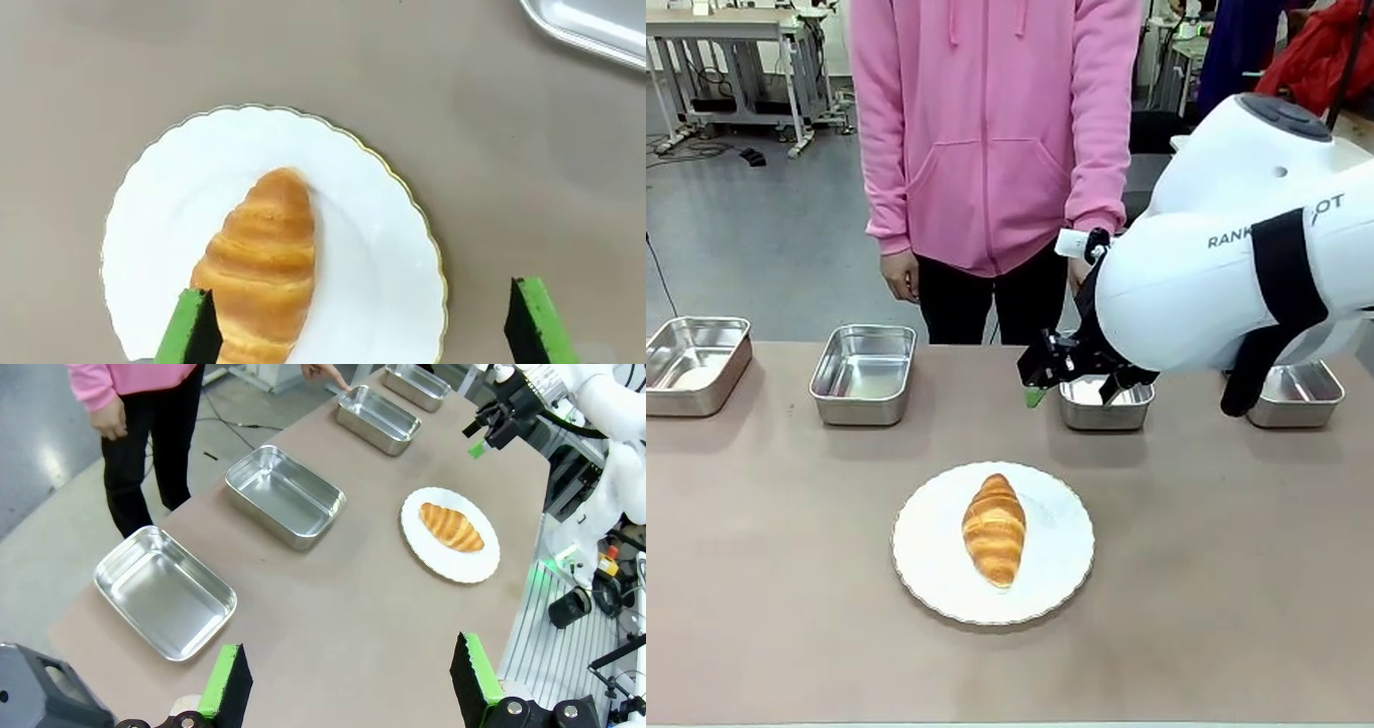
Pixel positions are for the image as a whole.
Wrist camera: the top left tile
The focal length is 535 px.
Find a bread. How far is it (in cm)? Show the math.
Position in the image: (256, 283)
Endpoints: (204, 254), (308, 311)
Apparent span = √((308 − 204)² + (311 − 254)²) = 119 px
Actual span ≈ 6.5 cm
Depth = focal length × actual span ÷ apparent span = 535 × 6.5 ÷ 119 = 29.2 cm
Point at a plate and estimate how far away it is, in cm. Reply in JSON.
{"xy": [364, 256], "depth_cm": 28.0}
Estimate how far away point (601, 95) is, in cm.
25.4
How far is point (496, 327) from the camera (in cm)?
27.4
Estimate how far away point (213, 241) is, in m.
0.288
